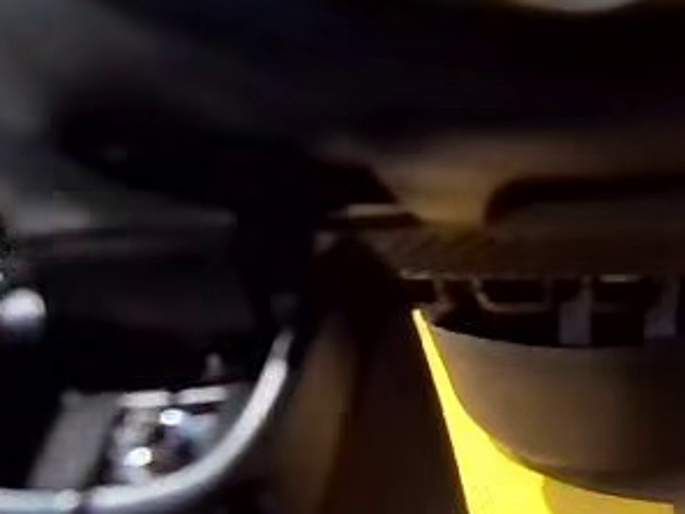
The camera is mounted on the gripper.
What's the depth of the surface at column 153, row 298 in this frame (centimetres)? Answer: Approximately 7.2 centimetres
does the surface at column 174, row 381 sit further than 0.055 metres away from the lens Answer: Yep
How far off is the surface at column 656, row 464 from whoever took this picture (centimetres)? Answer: Approximately 15.2 centimetres
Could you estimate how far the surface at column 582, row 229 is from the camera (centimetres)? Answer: Approximately 6.7 centimetres
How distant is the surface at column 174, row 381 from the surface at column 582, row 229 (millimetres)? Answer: Approximately 43 millimetres
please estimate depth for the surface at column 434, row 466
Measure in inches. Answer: Approximately 3.1 inches
